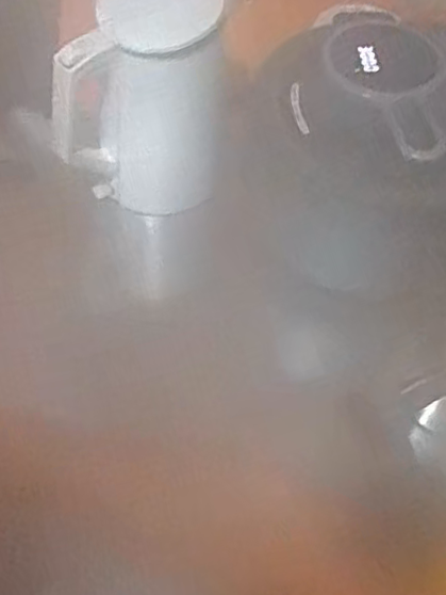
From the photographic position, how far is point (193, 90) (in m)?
0.71

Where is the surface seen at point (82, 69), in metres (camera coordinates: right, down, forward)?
(-0.136, -0.218, 0.644)

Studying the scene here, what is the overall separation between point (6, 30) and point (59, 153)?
0.618 ft

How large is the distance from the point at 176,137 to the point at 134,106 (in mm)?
68

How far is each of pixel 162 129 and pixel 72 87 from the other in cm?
11.9

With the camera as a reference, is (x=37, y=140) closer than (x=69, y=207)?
Yes

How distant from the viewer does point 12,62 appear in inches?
23.68

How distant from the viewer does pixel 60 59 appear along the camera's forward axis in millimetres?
624

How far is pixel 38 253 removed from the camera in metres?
0.87

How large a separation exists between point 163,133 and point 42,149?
0.13 meters

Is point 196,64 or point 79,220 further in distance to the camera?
point 79,220

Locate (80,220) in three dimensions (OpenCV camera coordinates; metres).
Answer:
(-0.177, -0.096, 0.833)

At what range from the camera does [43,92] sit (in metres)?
0.64

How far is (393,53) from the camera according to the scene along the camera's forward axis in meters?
0.65

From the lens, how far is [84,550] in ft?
2.60

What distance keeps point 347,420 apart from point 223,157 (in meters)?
0.33

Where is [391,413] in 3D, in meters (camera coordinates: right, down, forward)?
(0.173, 0.119, 0.727)

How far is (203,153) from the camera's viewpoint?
2.591ft

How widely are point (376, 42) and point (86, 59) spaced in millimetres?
275

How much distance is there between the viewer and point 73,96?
674 mm
